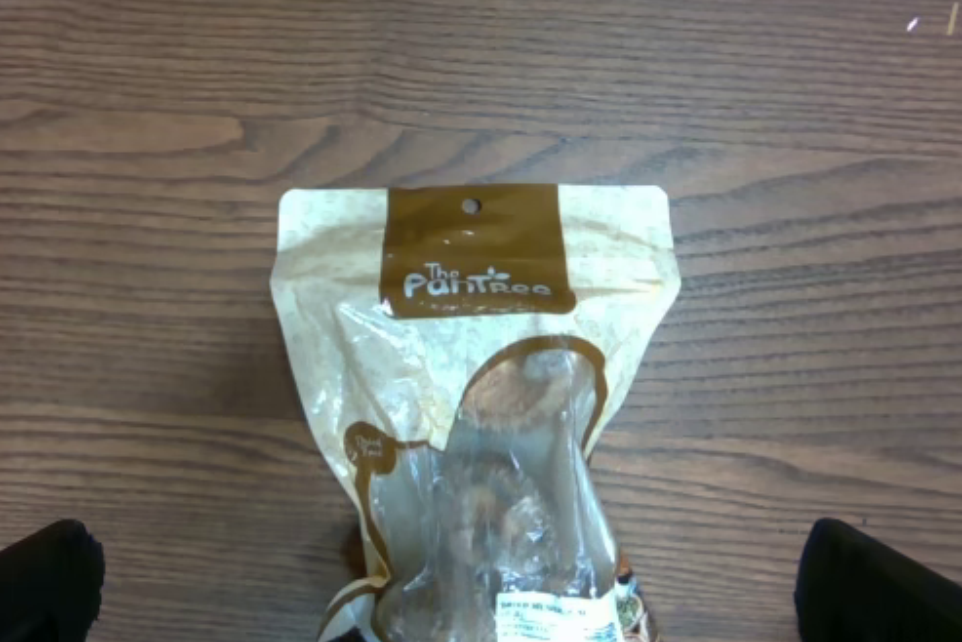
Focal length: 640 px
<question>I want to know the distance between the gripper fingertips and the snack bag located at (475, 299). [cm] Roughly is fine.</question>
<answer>14 centimetres</answer>
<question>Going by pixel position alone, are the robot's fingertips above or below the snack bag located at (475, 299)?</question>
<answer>below</answer>
